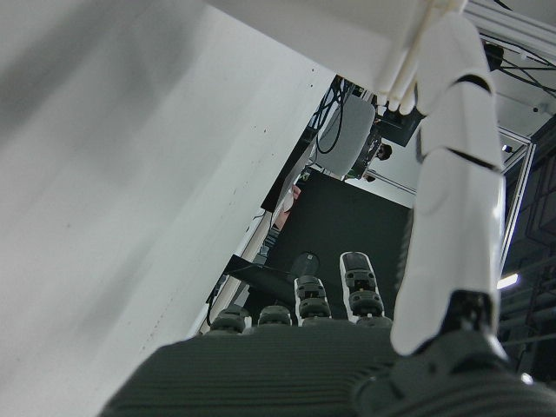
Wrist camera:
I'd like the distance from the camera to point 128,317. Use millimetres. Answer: 297 mm
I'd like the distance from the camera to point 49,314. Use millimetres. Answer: 202 mm
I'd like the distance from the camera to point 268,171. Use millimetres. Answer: 515 mm
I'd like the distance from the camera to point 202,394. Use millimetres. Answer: 84 mm
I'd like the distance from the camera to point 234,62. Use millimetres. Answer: 275 mm
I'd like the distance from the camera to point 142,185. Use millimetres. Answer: 232 mm
